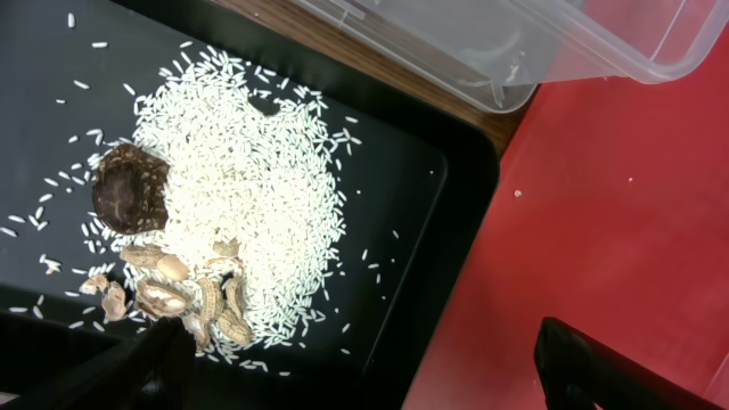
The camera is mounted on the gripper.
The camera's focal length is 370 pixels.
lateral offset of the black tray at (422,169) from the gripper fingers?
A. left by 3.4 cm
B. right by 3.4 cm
B
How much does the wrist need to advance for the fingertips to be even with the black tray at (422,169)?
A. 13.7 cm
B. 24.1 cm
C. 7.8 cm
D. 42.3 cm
A
